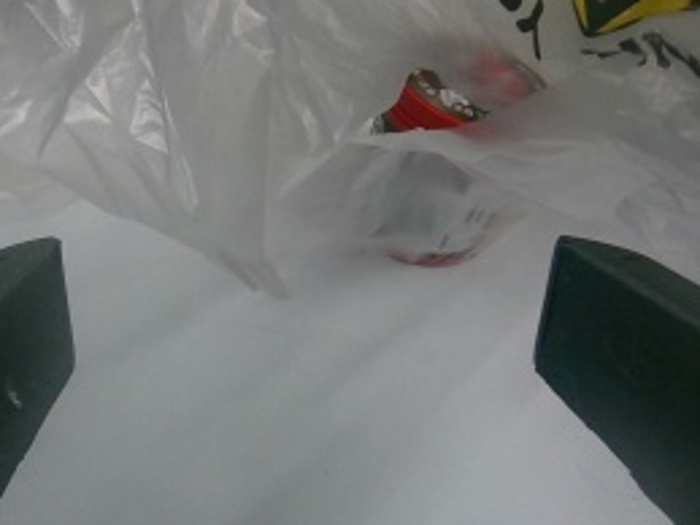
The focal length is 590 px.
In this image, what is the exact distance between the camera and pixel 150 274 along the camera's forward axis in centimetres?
23.1

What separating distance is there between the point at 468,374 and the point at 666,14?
0.593ft

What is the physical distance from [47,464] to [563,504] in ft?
0.57

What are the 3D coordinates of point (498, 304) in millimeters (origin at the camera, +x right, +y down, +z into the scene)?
(64, 19, 266)

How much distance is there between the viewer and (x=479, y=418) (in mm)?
226

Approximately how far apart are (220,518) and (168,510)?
16 mm

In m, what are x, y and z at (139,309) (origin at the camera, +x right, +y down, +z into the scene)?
(-0.082, 0.018, 0.219)

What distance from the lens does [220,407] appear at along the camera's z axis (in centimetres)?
20.1

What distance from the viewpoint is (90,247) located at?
0.761 feet

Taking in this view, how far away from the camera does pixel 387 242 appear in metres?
0.26

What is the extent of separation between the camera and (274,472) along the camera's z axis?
7.51 inches

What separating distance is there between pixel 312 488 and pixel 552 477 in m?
0.09

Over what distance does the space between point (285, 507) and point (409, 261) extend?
0.411ft

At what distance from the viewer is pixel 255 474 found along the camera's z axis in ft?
0.62

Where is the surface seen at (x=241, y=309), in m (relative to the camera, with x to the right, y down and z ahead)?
(-0.044, 0.019, 0.231)

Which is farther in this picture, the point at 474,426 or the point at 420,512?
the point at 474,426

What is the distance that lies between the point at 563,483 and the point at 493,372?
0.05 m

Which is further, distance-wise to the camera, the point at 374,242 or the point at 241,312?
the point at 374,242

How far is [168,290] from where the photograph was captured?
0.23m

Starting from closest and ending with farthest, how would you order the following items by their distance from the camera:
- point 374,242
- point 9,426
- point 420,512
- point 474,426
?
point 9,426 < point 420,512 < point 474,426 < point 374,242

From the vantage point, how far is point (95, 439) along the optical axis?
18.2 centimetres

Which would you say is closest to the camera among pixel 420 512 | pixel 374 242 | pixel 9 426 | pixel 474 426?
pixel 9 426

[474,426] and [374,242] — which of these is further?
[374,242]
